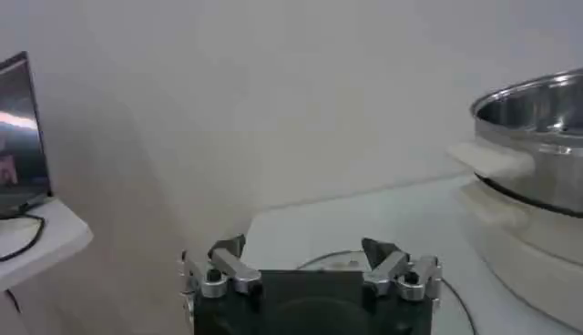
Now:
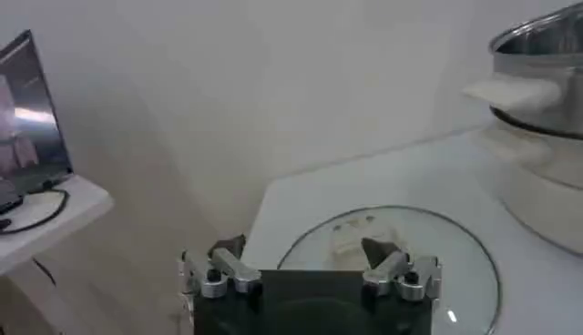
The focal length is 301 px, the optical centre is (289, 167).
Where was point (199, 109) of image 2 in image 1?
[190, 138]
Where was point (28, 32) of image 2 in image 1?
[24, 54]
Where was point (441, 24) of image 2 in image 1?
[428, 76]
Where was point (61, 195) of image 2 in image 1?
[37, 222]
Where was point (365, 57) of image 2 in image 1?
[356, 101]
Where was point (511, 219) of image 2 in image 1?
[489, 275]
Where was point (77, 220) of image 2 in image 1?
[51, 255]
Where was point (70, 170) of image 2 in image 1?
[50, 193]
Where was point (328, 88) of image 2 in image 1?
[318, 127]
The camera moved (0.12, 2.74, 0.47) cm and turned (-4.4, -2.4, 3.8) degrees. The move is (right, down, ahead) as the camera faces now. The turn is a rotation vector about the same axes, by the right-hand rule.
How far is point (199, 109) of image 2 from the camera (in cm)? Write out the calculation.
Match in image 1: (190, 138)
Lens distortion: small
Without the rotation = (190, 138) rotated by (4.4, 2.4, -3.8) degrees = (200, 121)
Parallax in y = 121 - 109 = 12 px
Pixels from centre = 121 - 167 = -46 px
Depth = (focal length × move down - pixels from centre × move ahead) / parallax = (301 × 2.74 - (-46) × 0.47) / 12 = (824.74 - (-21.62)) / 12 = 846.36 / 12 = 70.5 cm
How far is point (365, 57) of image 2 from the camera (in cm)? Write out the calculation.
Match in image 1: (356, 101)
Lens distortion: small
Without the rotation = (356, 101) rotated by (4.4, 2.4, -3.8) degrees = (365, 71)
Parallax in y = 71 - 57 = 14 px
Pixels from centre = 71 - 167 = -96 px
Depth = (focal length × move down - pixels from centre × move ahead) / parallax = (301 × 2.74 - (-96) × 0.47) / 14 = (824.74 - (-45.12)) / 14 = 869.86 / 14 = 62.1 cm
